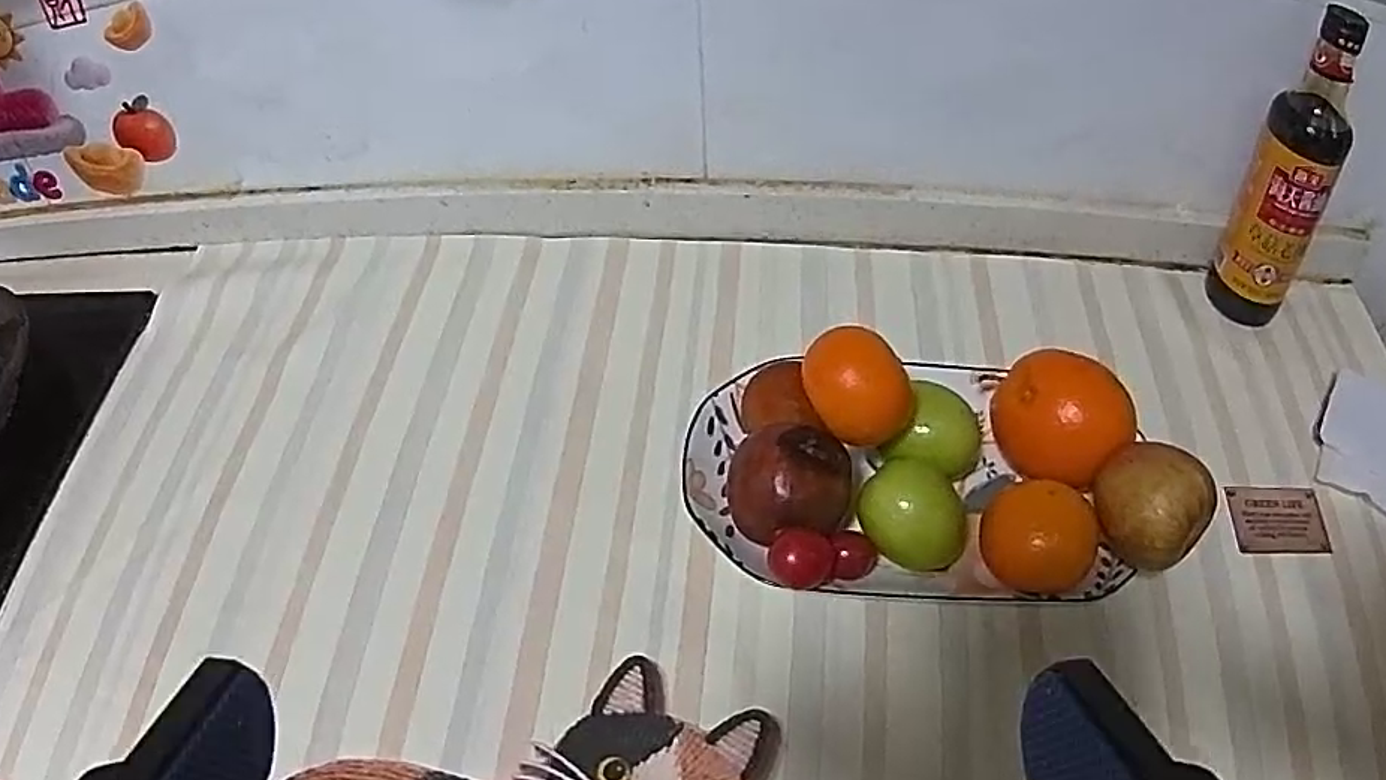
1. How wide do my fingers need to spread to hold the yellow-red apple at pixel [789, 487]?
2.5 inches
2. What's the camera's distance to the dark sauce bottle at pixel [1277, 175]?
19.3 inches
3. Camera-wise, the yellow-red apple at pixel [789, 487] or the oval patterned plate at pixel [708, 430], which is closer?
the yellow-red apple
